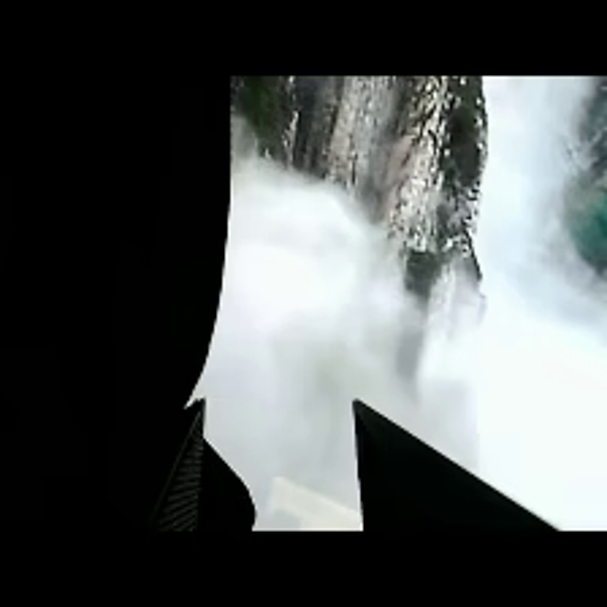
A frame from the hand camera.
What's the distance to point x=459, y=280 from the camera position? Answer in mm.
approx. 265mm
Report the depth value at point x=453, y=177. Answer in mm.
approx. 263mm
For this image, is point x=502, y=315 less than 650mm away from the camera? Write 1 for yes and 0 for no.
1
